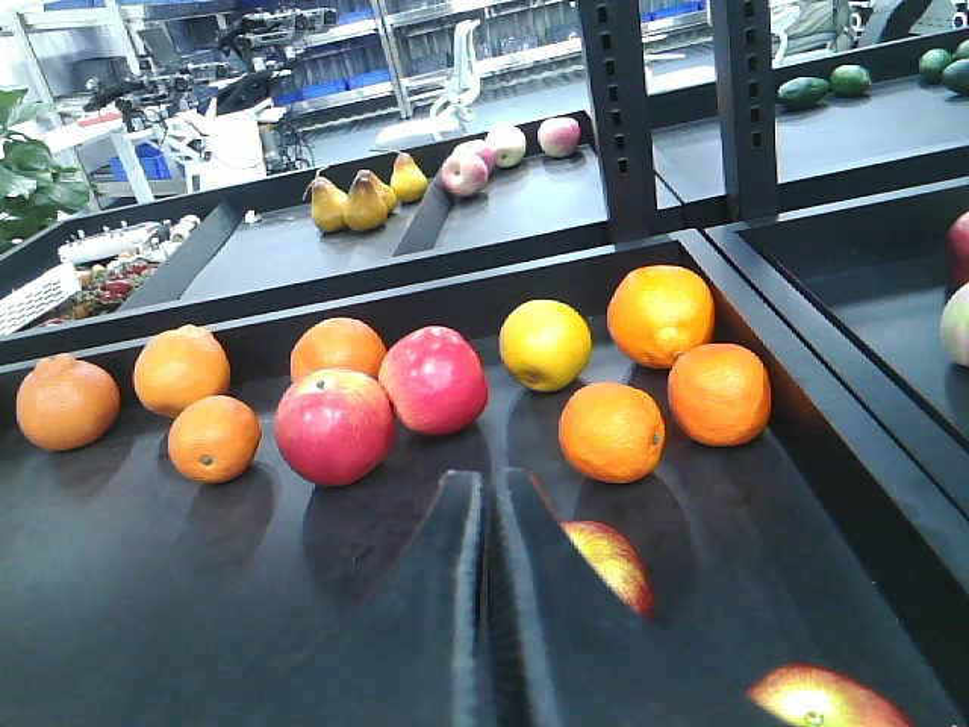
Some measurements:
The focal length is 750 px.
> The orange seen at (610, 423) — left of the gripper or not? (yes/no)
no
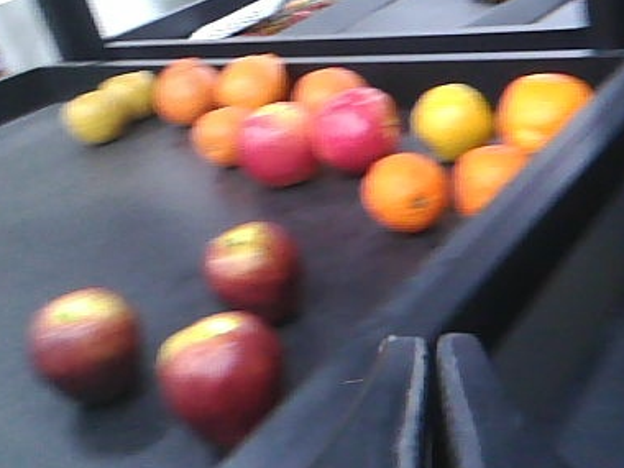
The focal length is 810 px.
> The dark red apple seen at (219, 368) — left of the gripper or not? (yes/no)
yes
